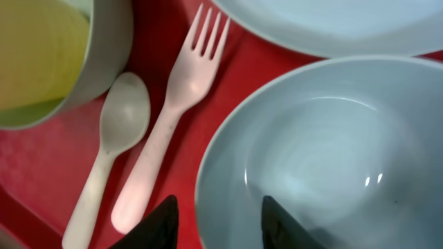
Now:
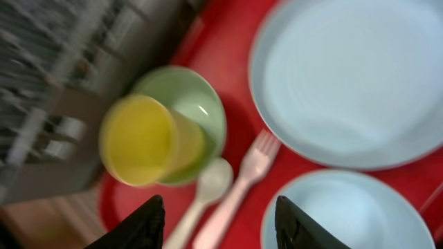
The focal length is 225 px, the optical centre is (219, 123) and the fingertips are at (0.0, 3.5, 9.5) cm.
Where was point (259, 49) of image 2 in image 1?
out of view
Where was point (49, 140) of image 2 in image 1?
out of view
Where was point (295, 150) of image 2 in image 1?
[261, 35]
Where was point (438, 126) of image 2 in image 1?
out of view
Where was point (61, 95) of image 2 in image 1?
out of view
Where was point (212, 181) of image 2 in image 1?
[121, 117]
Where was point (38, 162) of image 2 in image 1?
out of view
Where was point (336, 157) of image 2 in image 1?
[340, 44]
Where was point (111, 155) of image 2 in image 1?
out of view
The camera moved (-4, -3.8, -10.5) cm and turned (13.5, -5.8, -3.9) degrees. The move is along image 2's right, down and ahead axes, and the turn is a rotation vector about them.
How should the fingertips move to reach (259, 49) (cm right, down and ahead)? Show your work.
In image 1: out of view, so can't triangulate
Estimated depth ≈ 23.5 cm
Right of the camera = (x − centre x) × depth ÷ focal length = (259 − 219) × 23.5 ÷ 225 = 4.2 cm
Down from the camera = (y − centre y) × depth ÷ focal length = (49 − 123) × 23.5 ÷ 225 = -7.7 cm
From the fingertips = (right, down, depth) − fingertips = (4.2, -7.7, 23.5) − (0.0, 3.5, 9.5) = (4.2, -11.2, 14.0) cm
Would the fingertips close on that exact spot? no
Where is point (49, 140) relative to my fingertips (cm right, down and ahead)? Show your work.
In image 1: out of view, so can't triangulate
Estimated depth ≈ 24.2 cm
Right of the camera ≈ -18.5 cm
Down from the camera ≈ 1.8 cm
From the fingertips = (right, down, depth) − fingertips = (-18.5, 1.8, 24.2) − (0.0, 3.5, 9.5) = (-18.5, -1.7, 14.7) cm
Would the fingertips close on that exact spot? no
